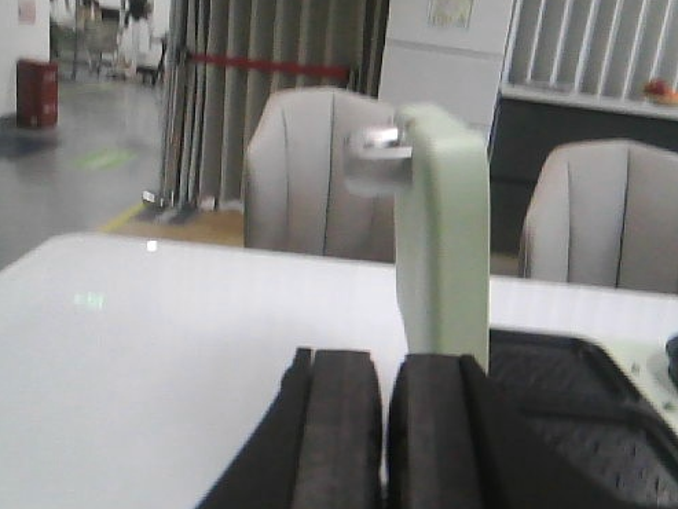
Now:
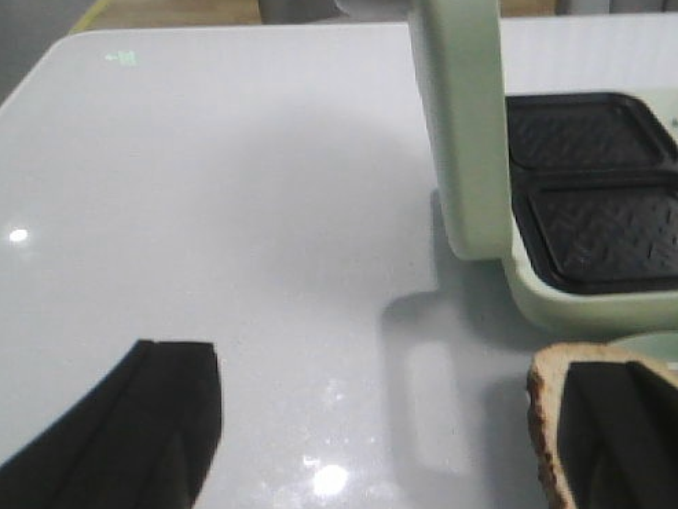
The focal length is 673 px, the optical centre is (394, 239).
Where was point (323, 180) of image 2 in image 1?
hidden
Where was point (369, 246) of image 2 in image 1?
hidden
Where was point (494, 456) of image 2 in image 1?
out of view
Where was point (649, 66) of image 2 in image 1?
[606, 332]
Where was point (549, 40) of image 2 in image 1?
[513, 298]
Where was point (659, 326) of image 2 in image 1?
out of view
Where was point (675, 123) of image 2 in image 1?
[634, 369]
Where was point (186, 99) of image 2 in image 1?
[162, 298]
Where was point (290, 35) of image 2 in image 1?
[273, 261]
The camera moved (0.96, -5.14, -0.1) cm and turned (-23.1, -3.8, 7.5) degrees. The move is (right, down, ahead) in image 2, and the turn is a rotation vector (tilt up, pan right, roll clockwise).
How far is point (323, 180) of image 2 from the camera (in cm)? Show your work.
Same point in image 1: hidden, so can't triangulate
Depth ≈ 57.3 cm
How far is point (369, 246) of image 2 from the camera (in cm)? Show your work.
Same point in image 1: hidden, so can't triangulate
Depth ≈ 50.2 cm
